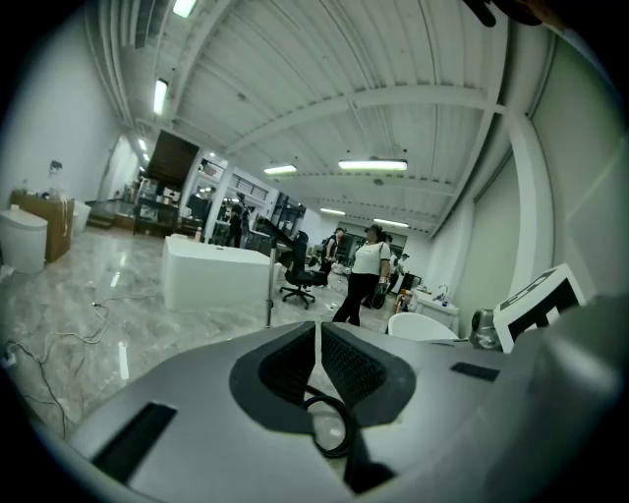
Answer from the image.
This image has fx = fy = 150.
Work out how far pixel x=184, y=296 is from pixel x=217, y=229. [metres]

3.64 metres

pixel x=318, y=378 further than 2 metres from cam

no

So which is further, pixel x=184, y=296 or pixel x=217, y=229?

pixel x=217, y=229

is pixel x=289, y=216 closer than 2.4 metres to the camera

no

I'm wondering how far pixel x=424, y=323 is from pixel x=289, y=216. [metres]

4.96 metres

At what distance from the camera does pixel x=307, y=175 appear? [metres]

4.07 metres

Report the depth value at pixel x=370, y=166. [metres]

2.23 metres

Along the viewing direction, how far away is pixel x=424, y=323? [metres]

1.10 metres

